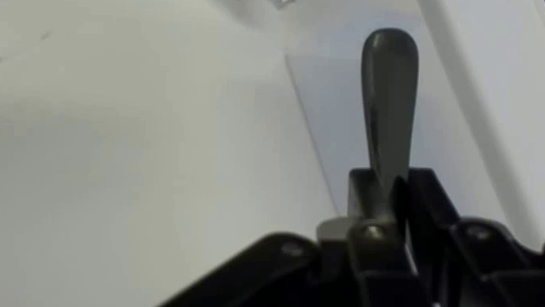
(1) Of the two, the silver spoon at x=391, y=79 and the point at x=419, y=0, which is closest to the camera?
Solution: the silver spoon at x=391, y=79
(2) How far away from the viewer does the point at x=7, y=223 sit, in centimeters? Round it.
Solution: around 22 centimeters
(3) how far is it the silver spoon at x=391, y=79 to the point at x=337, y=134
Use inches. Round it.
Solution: around 9 inches
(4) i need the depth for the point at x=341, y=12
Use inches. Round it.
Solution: around 19 inches
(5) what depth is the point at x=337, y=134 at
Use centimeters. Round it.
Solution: around 41 centimeters
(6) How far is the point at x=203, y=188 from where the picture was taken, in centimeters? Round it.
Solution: around 30 centimeters
